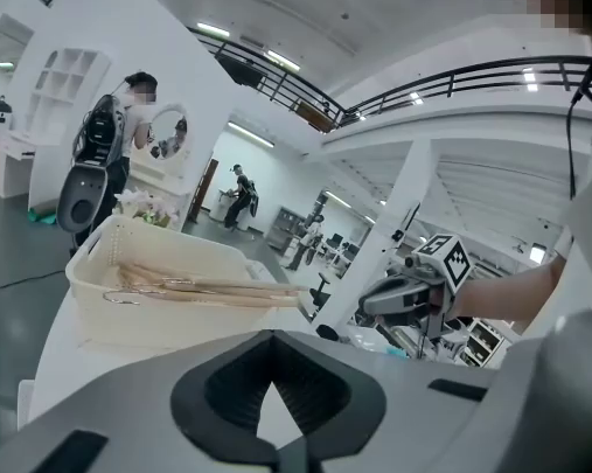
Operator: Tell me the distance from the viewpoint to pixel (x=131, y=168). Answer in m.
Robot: 1.286m.
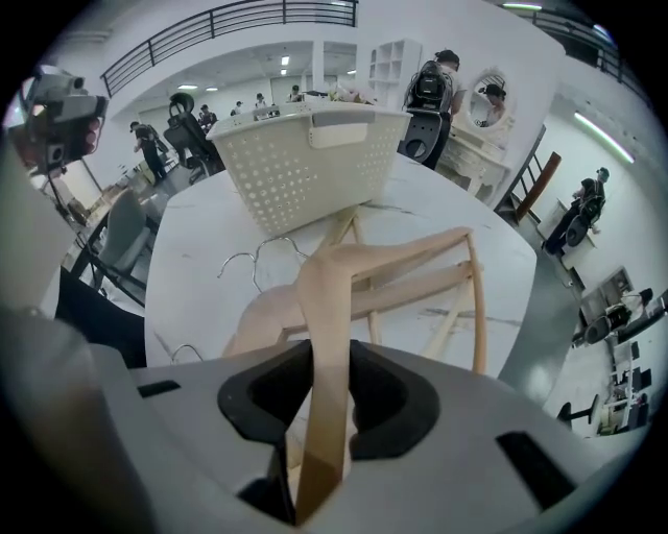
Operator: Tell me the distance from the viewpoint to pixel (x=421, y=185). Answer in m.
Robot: 0.312m.
